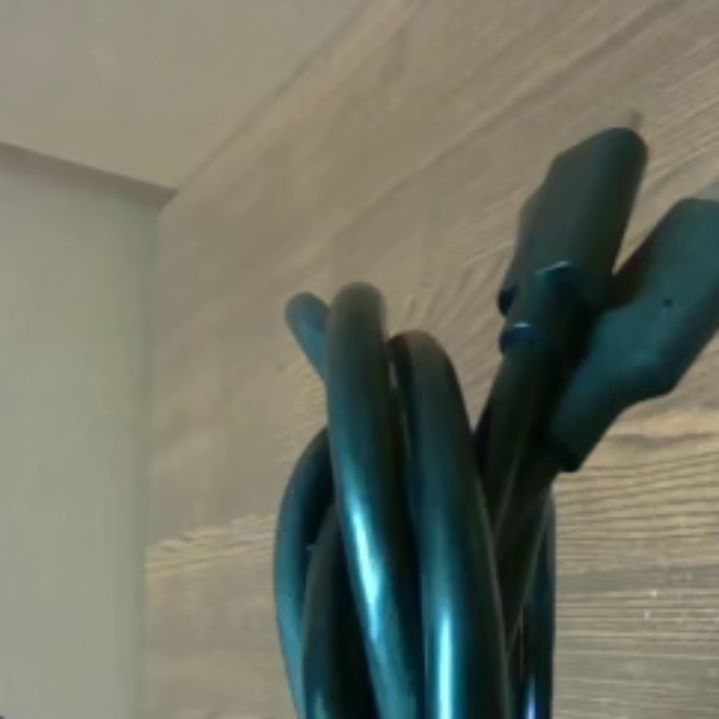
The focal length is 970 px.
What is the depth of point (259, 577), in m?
0.766
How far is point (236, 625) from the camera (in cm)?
79.5
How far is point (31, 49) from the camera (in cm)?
80.8
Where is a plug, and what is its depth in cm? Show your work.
Location: (681, 283)
Opposite edges: (612, 286), (699, 352)
Span in the image = √((699 − 612)² + (352 − 286)²) = 109 px
True span ≈ 1.2 cm
Depth = focal length × true span / span in the image = 970 × 1.2 / 109 = 10.7 cm
